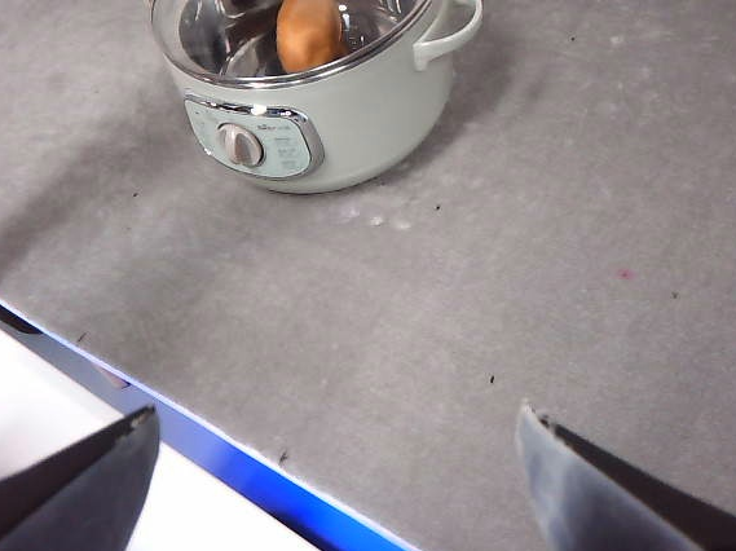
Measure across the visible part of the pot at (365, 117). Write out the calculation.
True span ≈ 22.4 cm
Opposite edges: (183, 97), (449, 97)
Span in pixels = 449 − 183 = 266 px
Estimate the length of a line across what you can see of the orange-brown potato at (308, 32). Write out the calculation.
True span ≈ 5.6 cm
Opposite edges: (277, 38), (341, 27)
Span in pixels = √((341 − 277)² + (38 − 27)²) = 65 px
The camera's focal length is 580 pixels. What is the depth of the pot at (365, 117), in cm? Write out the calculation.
Distance from the camera = focal length × true span ÷ span in pixels = 580 × 22.4 ÷ 266 = 48.8 cm
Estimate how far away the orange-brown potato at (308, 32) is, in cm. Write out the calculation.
Distance from the camera = focal length × true span ÷ span in pixels = 580 × 5.6 ÷ 65 = 50.0 cm
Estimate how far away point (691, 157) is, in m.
0.483
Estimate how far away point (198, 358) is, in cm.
47.2
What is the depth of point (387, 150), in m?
0.494
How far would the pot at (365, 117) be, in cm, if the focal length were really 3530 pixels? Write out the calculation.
Distance from the camera = focal length × true span ÷ span in pixels = 3530 × 22.4 ÷ 266 = 297.3 cm
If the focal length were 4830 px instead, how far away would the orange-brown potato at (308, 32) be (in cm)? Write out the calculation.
Distance from the camera = focal length × true span ÷ span in pixels = 4830 × 5.6 ÷ 65 = 416.1 cm
